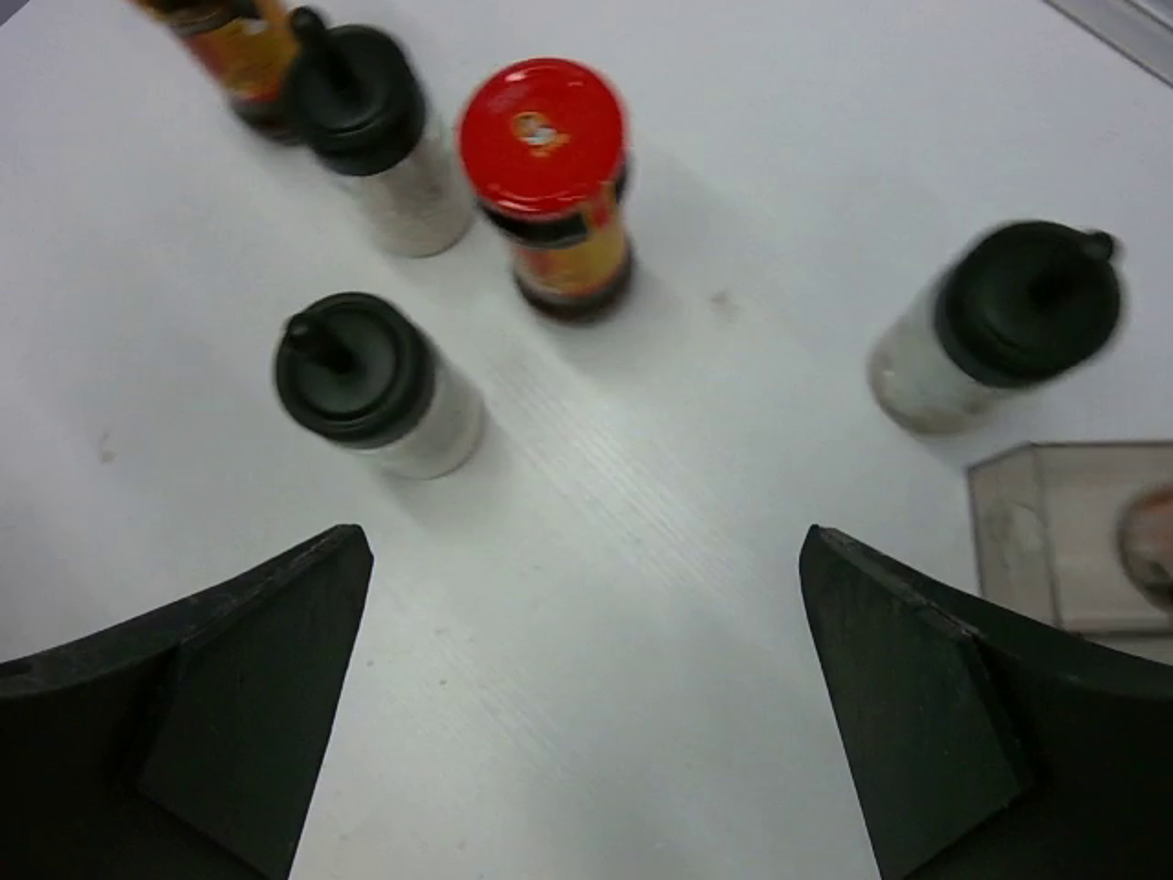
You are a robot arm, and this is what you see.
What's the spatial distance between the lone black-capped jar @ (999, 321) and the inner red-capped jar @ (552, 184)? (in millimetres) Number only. 174
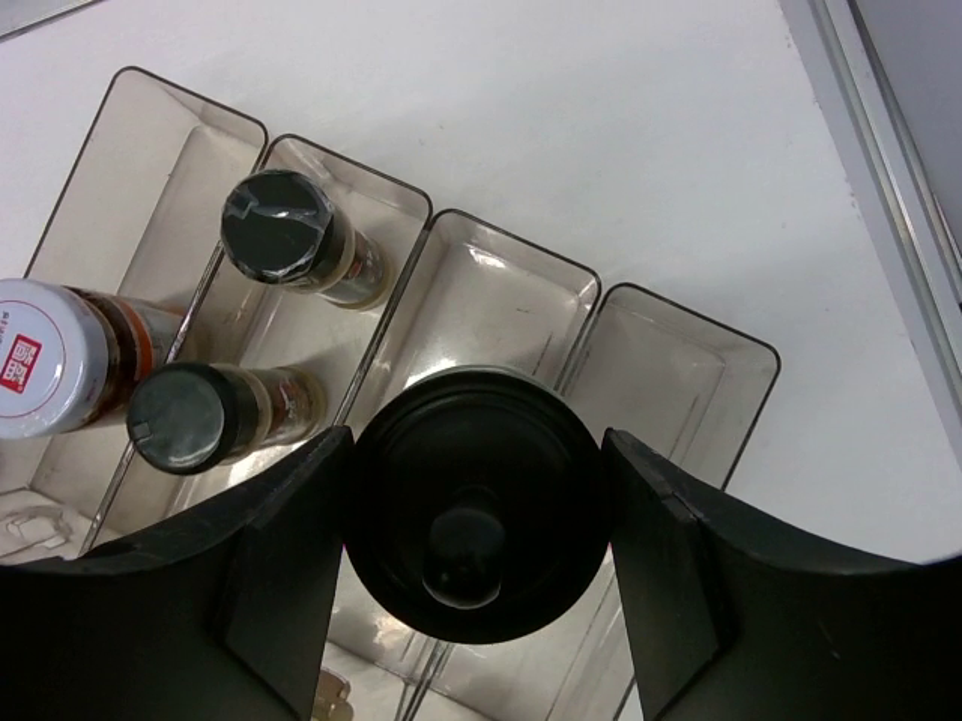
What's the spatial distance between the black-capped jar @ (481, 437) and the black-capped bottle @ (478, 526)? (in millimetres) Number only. 24
